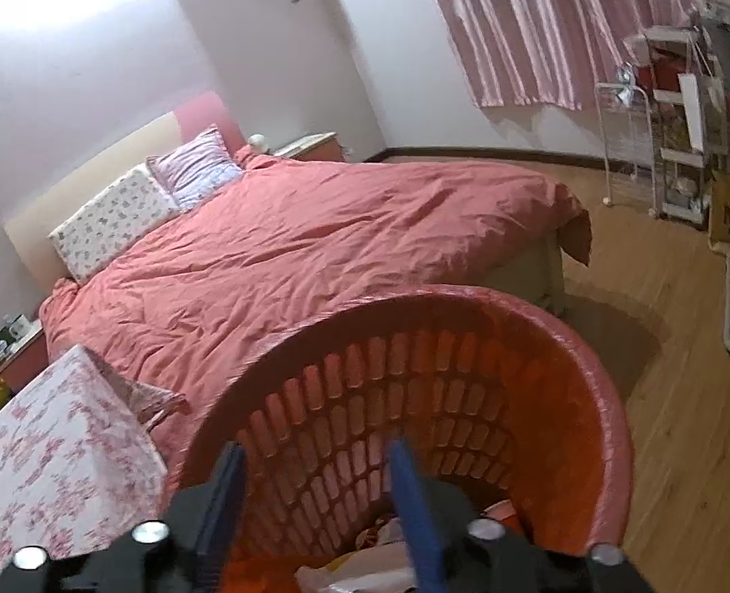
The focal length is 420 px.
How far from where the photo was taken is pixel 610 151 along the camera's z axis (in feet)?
6.036

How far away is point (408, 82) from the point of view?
8.682 ft

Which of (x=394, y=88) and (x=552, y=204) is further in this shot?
(x=394, y=88)

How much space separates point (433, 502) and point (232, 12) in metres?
3.004

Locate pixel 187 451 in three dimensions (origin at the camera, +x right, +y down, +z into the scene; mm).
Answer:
(-118, 102, 249)

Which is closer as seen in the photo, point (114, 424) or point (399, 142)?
point (114, 424)

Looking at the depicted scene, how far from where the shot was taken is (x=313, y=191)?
1.494 meters

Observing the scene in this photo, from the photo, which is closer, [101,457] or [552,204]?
[101,457]

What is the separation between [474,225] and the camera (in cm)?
89.5

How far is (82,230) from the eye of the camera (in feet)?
5.957

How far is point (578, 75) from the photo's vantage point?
1.672 metres

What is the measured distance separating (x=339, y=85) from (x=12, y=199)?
230.1cm

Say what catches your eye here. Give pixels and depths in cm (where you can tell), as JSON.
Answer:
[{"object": "orange slatted basket", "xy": [560, 379], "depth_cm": 22.6}, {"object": "wooden floor", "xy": [681, 447]}, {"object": "floral-cloth table", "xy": [63, 447], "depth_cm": 28.2}, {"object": "cluttered rack", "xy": [681, 127]}, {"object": "red duvet", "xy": [308, 257]}]

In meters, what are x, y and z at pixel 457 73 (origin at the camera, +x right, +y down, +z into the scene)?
(0.604, -1.403, 2.336)

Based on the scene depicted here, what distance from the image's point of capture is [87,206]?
184.2cm

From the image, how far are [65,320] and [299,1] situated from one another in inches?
101.81

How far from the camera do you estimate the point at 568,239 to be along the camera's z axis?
108.7cm

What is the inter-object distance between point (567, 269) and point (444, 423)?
4.114 feet
